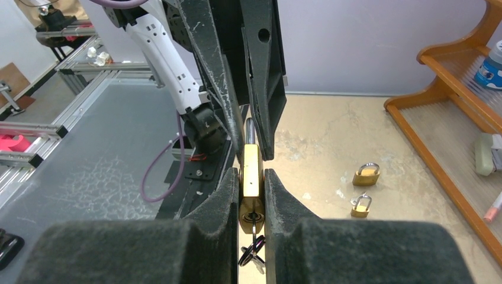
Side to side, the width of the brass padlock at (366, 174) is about 4.8 centimetres.
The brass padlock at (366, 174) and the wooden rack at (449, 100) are 37.1 centimetres apart.
